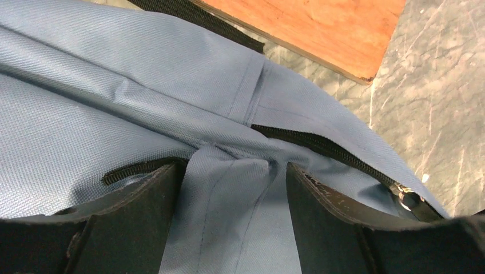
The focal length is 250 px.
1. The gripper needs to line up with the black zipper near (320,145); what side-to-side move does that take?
5.4 cm right
